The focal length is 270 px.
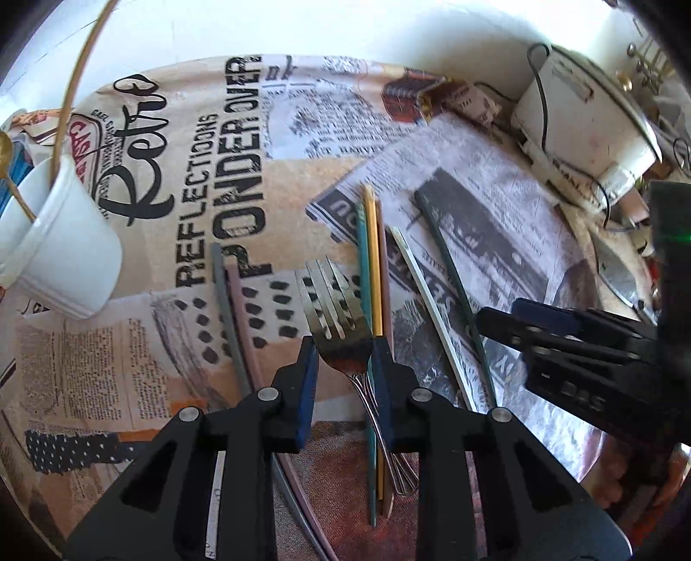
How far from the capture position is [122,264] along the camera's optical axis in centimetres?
14.7

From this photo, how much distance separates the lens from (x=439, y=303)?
0.185 metres

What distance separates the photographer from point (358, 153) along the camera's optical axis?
0.777ft

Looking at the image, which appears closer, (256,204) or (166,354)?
(166,354)

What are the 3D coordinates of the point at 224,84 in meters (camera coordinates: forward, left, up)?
(0.235, 0.149, 0.236)

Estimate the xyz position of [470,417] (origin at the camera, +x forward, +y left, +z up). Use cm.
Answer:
(6.7, -3.8, -4.3)

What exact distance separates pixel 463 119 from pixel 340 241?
31.2 centimetres

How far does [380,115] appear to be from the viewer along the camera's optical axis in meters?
0.275

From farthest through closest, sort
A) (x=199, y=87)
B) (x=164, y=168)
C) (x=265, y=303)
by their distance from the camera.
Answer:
(x=199, y=87)
(x=164, y=168)
(x=265, y=303)

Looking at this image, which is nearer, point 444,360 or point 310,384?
point 310,384

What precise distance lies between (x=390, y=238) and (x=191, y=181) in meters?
0.174

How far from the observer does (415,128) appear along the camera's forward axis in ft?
0.910

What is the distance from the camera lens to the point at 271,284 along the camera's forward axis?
167 millimetres

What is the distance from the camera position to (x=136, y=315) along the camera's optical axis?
13.8cm

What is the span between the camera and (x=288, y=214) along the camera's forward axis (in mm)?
192

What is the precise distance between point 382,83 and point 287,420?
38.4cm

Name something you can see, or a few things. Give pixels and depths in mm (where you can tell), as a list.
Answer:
- white cup (65, 255)
- dark green chopstick (455, 273): 195 mm
- white chopstick (428, 302): 181 mm
- pink chopstick (240, 310): 156 mm
- steel fork (335, 309): 129 mm
- white rice cooker (587, 112)

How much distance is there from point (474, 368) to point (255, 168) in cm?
23.7
